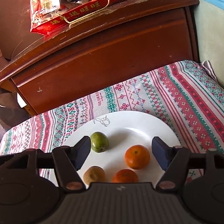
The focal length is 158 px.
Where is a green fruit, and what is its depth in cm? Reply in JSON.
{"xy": [99, 142], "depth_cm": 22.2}
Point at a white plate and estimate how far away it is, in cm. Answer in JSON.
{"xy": [133, 123], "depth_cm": 25.2}
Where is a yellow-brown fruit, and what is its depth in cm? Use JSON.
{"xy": [94, 175], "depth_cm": 18.5}
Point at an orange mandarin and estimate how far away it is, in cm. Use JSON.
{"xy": [136, 156], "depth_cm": 18.6}
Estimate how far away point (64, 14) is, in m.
0.41
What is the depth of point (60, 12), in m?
0.41
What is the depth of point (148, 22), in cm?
27.3
